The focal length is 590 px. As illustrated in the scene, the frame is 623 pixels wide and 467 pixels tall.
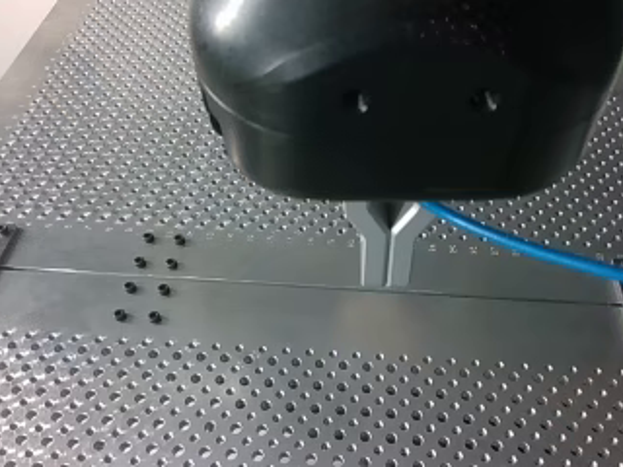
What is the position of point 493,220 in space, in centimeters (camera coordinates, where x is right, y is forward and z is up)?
(18.4, 59.1, 1.3)

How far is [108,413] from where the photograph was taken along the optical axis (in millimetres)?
467

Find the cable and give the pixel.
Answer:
[553, 255]

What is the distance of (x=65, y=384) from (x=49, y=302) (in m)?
0.088

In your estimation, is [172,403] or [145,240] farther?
[145,240]

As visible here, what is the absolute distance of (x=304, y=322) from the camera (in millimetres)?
517

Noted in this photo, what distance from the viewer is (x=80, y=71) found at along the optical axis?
2.543 ft

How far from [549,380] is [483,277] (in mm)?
112

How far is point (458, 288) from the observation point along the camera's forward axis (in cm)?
53.7

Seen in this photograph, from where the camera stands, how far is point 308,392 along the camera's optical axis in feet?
1.556

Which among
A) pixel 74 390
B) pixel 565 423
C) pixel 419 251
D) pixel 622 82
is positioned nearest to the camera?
pixel 565 423

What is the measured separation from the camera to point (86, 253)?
57.5 cm

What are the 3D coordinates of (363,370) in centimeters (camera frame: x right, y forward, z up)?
(4.3, 48.5, -11.4)

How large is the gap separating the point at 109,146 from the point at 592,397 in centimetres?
54.9

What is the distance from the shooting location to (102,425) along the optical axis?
0.460 meters

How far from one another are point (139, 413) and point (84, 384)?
0.057 metres

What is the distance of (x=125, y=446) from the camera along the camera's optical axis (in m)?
0.452

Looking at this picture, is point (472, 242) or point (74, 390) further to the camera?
point (472, 242)
